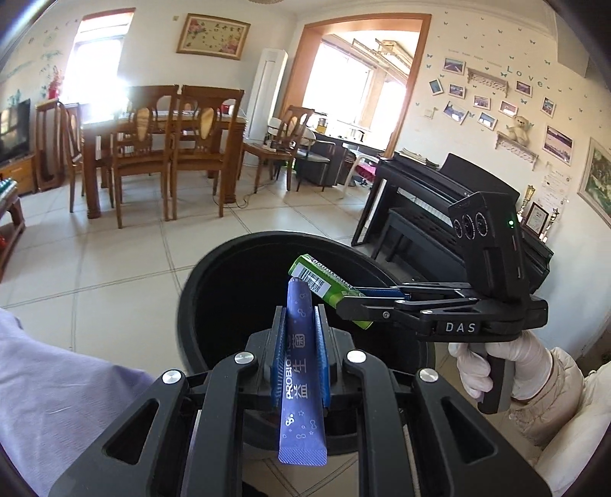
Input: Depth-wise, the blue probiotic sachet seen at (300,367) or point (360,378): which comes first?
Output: Point (360,378).
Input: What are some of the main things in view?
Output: bin, grippers, blue sachet, green packet, piano, dining table, chairs, wall pictures
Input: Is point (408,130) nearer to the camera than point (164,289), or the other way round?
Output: Point (164,289).
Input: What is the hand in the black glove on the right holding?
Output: The glove is white; it holds a gripper handle.
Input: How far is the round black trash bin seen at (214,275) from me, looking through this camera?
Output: Approximately 0.230 metres.
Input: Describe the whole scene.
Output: Two black grippers hold small packages over a round black bin in a home with a pale tiled floor. One holds a blue sachet and the other holds a green packet. A wooden dining set, a black piano and a wall of small pictures are in the background.
